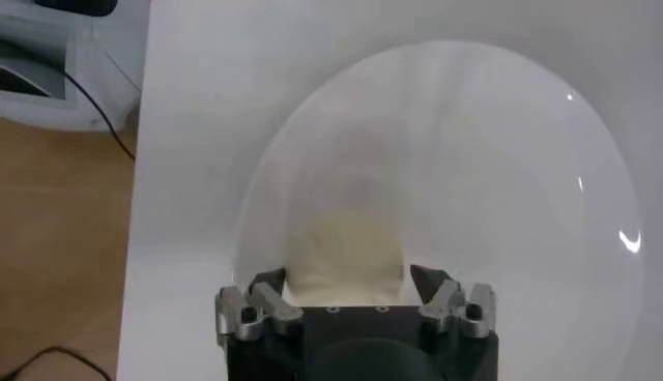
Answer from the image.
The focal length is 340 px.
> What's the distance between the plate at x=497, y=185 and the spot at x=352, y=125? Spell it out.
Twelve centimetres.
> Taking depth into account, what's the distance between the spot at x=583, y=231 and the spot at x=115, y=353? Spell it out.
One hundred ten centimetres.
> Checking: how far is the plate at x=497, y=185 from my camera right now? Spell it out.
Twenty-six centimetres.
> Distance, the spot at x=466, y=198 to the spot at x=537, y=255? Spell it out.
Eight centimetres.
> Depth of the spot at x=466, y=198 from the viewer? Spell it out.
Twenty-six centimetres.
